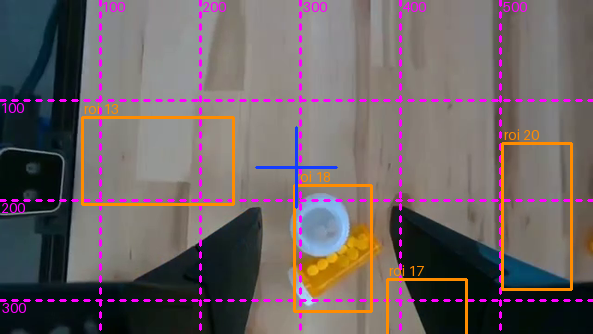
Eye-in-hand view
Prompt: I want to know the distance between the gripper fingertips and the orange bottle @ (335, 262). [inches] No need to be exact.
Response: approx 4 inches

